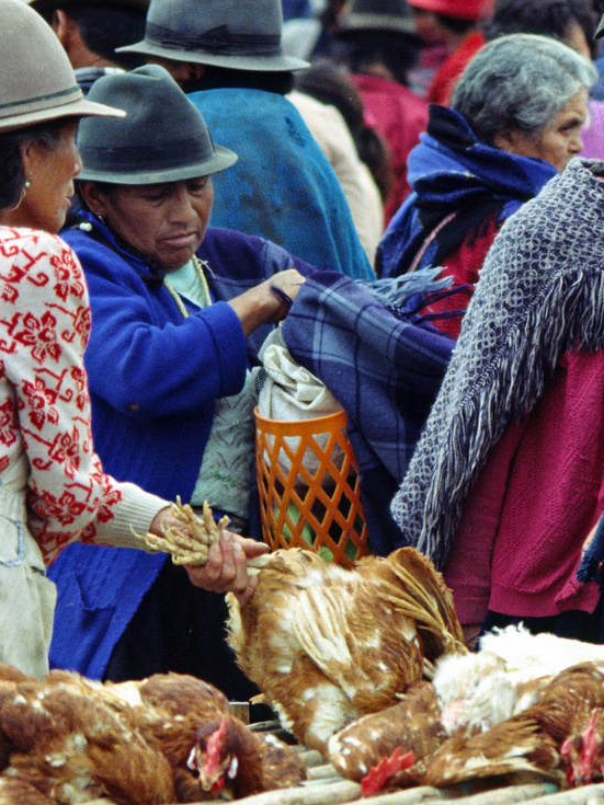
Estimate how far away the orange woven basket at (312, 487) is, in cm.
729.3
